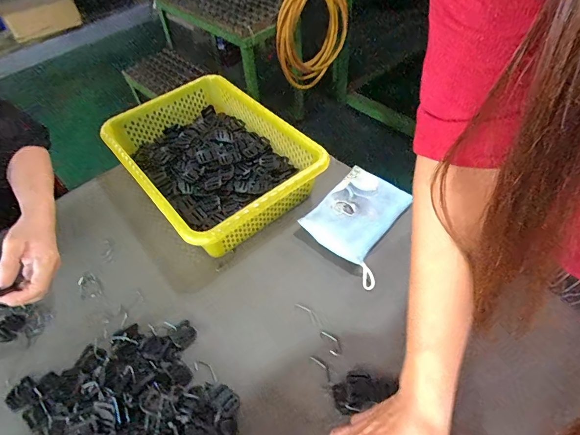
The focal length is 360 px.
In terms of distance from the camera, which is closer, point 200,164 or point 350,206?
point 350,206

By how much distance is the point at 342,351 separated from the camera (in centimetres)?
46.5

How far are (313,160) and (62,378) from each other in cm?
46.2

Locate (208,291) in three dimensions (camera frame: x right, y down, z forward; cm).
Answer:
(-12.0, 10.8, 52.7)

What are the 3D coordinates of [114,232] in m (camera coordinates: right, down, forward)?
(-0.297, 0.026, 0.610)

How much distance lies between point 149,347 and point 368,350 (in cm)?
28.7

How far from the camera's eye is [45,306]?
1.698 ft

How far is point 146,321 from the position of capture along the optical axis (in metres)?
0.499

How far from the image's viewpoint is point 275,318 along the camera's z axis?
50.2 centimetres

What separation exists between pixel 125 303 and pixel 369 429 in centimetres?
37.3

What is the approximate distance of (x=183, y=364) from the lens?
0.460 metres

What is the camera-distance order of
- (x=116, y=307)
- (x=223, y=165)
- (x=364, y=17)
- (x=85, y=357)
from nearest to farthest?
1. (x=85, y=357)
2. (x=116, y=307)
3. (x=223, y=165)
4. (x=364, y=17)

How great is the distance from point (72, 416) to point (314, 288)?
13.20 inches

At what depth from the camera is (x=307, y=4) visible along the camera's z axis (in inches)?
55.38

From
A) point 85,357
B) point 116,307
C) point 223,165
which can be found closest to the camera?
point 85,357

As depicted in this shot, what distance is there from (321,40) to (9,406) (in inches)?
63.31

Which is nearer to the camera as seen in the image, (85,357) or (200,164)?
(85,357)

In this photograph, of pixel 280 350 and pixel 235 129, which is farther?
pixel 235 129

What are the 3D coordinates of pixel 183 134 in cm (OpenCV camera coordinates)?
(-20.9, -16.2, 70.5)

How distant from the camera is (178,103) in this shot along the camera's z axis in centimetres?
72.7

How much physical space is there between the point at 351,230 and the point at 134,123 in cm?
45.9

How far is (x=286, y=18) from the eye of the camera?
1349 millimetres

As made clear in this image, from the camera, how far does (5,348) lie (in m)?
0.496
